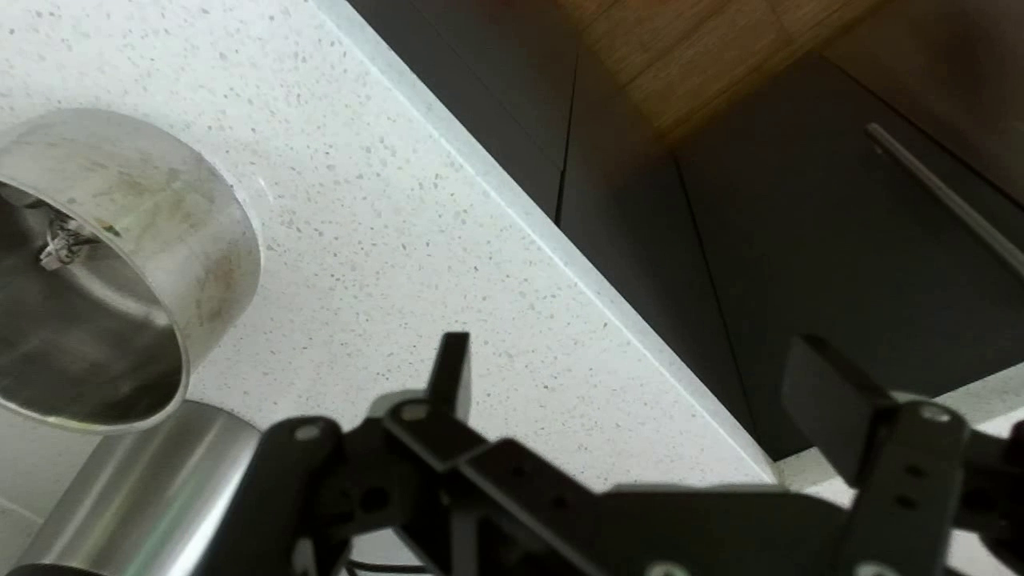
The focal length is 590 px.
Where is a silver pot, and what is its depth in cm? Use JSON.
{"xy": [130, 246], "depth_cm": 27.0}
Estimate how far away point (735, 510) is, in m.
0.091
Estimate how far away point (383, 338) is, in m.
0.413
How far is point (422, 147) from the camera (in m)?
0.328
